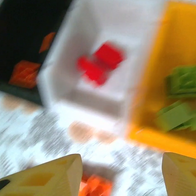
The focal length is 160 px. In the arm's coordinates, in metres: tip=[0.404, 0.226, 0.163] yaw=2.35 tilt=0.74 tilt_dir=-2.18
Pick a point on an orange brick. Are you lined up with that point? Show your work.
Orange brick: at (94, 188)
Where the gripper would land if lowered vertically: (138, 152)
Offset right in the image ≈ -0.057 m
Offset up in the image ≈ -0.043 m
Image right, in the arm's axes = (cos(yaw), sin(yaw)) = (cos(2.35), sin(2.35)) = (-0.703, 0.711)
Image up, in the arm's axes = (-sin(yaw), cos(yaw)) = (-0.711, -0.703)
Move = offset right * image right + offset up * image up = -0.057 * (-0.703, 0.711) + (-0.043) * (-0.711, -0.703) = (0.071, -0.010) m
New position = tip + move = (0.404, 0.226) + (0.071, -0.010) = (0.475, 0.216) m
Distance to move = sqrt(0.071^2 + (-0.010)^2) = 0.072 m
Lined up (within 0.02 m)? 0.072 >= 0.02, so no
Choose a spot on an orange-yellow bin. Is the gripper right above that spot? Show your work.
Orange-yellow bin: at (173, 137)
Where the gripper would land if lowered vertically: (138, 152)
Offset right in the image ≈ 0.045 m
Offset up in the image ≈ 0.017 m
Image right, in the arm's axes = (cos(yaw), sin(yaw)) = (cos(2.35), sin(2.35)) = (-0.703, 0.711)
Image up, in the arm's axes = (-sin(yaw), cos(yaw)) = (-0.711, -0.703)
Move = offset right * image right + offset up * image up = 0.045 * (-0.703, 0.711) + 0.017 * (-0.711, -0.703) = (-0.044, 0.020) m
New position = tip + move = (0.404, 0.226) + (-0.044, 0.020) = (0.360, 0.246) m
Distance to move = sqrt((-0.044)^2 + 0.020^2) = 0.048 m
Lined up (within 0.02 m)? 0.048 >= 0.02, so no
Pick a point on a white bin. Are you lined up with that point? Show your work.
White bin: at (64, 82)
Where the gripper would land if lowered vertically: (138, 152)
Offset right in the image ≈ -0.099 m
Offset up in the image ≈ 0.099 m
Image right, in the arm's axes = (cos(yaw), sin(yaw)) = (cos(2.35), sin(2.35)) = (-0.703, 0.711)
Image up, in the arm's axes = (-sin(yaw), cos(yaw)) = (-0.711, -0.703)
Move = offset right * image right + offset up * image up = -0.099 * (-0.703, 0.711) + 0.099 * (-0.711, -0.703) = (-0.001, -0.140) m
New position = tip + move = (0.404, 0.226) + (-0.001, -0.140) = (0.403, 0.086) m
Distance to move = sqrt((-0.001)^2 + (-0.140)^2) = 0.140 m
Lined up (within 0.02 m)? 0.140 >= 0.02, so no
